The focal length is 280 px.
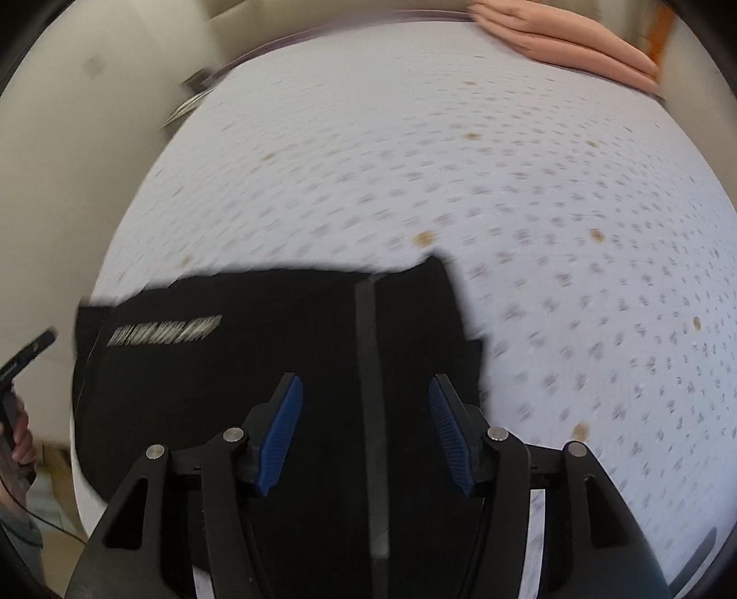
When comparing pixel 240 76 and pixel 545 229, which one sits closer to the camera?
pixel 545 229

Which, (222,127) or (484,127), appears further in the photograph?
(222,127)

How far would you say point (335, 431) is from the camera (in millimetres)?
207

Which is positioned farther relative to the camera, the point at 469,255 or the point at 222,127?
the point at 222,127

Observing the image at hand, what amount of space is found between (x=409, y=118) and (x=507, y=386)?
0.44 metres

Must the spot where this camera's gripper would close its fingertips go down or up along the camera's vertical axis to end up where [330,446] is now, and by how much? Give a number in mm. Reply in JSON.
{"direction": "down", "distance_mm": 72}

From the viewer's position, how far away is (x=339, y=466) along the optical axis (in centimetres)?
19.3

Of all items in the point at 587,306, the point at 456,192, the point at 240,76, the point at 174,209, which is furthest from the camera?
the point at 240,76

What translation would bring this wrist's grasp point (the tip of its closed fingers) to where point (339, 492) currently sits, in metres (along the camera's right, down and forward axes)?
(-0.022, 0.105, 0.054)

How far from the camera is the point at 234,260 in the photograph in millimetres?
361

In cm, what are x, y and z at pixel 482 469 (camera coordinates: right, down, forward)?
(3.3, 4.6, 6.6)

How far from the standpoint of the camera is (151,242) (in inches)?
17.24

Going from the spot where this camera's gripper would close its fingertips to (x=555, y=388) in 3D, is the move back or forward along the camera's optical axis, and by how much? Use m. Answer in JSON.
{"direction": "forward", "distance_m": 0.094}

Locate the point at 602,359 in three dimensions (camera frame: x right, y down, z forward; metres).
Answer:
(0.245, 0.056, 0.218)

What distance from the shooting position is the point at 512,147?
345 millimetres

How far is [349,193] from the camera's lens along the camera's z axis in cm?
36.2

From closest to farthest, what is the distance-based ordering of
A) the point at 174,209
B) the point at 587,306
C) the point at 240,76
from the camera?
1. the point at 587,306
2. the point at 174,209
3. the point at 240,76

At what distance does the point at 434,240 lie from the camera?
307 millimetres

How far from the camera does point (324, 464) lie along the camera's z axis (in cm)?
19.5

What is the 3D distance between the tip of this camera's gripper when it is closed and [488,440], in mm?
66

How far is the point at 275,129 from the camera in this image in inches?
19.05

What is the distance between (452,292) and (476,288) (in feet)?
0.10

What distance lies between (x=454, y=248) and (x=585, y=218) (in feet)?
0.65

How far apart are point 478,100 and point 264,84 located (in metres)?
0.65

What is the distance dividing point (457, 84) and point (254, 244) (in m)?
0.52

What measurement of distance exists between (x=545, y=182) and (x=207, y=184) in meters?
0.58

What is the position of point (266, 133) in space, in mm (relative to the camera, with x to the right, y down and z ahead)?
(-208, -355, 483)
